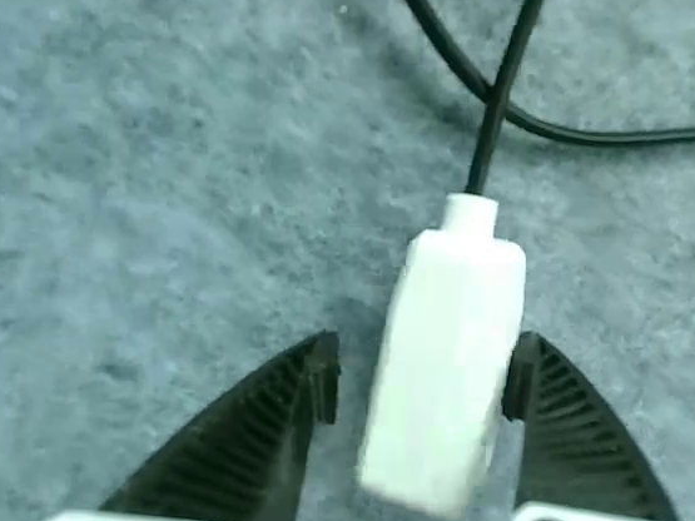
The scene depth at the white connector @ (448, 346) is 104 millimeters.
Between point (223, 472) and point (299, 168), the nearer to the camera turns out to be point (223, 472).
The camera sees point (56, 218) at a depth of 110 millimeters.
The 3D distance between the white connector @ (448, 346) and point (223, 472) comes to 44 millimeters.
Measured from the camera, point (372, 79) is 110 millimeters away.
